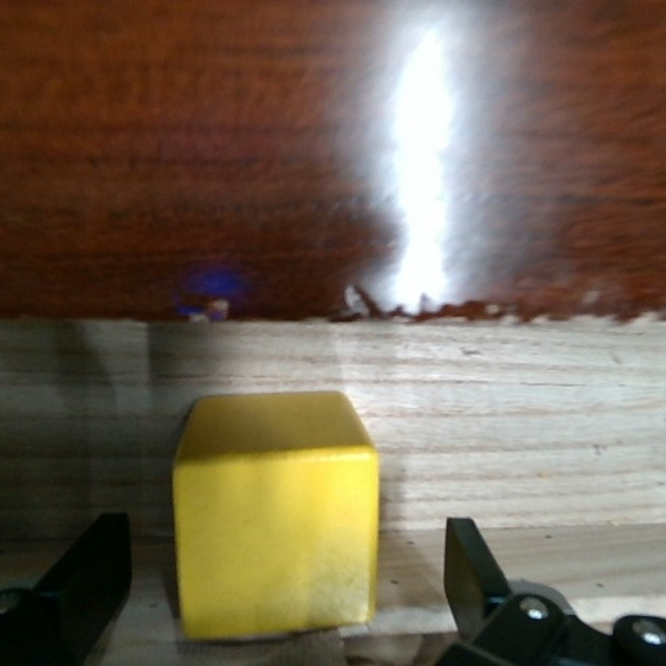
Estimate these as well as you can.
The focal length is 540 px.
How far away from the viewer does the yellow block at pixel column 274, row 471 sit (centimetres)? Approximately 12.7 cm.
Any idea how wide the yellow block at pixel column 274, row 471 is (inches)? Looks like 1.9 in.
